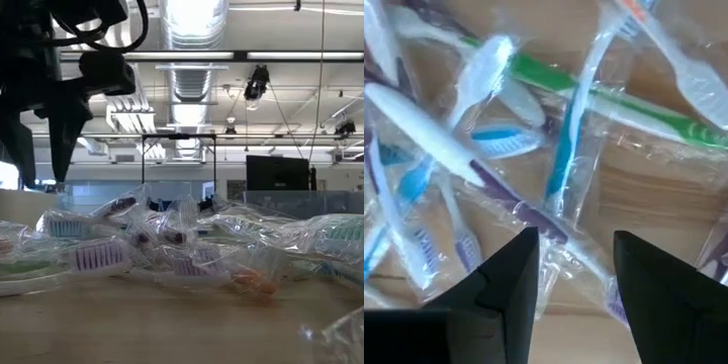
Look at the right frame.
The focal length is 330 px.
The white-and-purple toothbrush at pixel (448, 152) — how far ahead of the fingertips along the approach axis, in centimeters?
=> 4.2 centimeters from the fingertips.
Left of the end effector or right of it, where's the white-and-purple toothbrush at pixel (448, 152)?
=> Confirmed: left.
